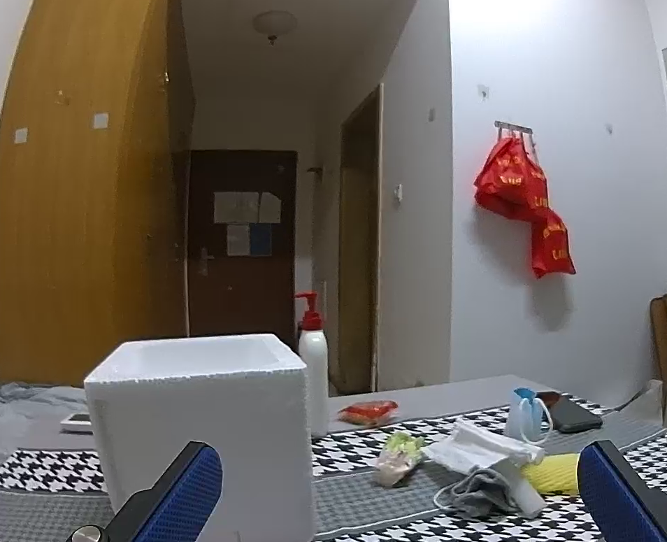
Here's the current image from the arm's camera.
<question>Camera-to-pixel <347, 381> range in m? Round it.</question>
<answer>3.2 metres</answer>
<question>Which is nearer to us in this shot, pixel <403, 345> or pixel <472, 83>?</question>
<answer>pixel <472, 83></answer>
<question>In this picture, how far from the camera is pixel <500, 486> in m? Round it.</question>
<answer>0.3 metres</answer>
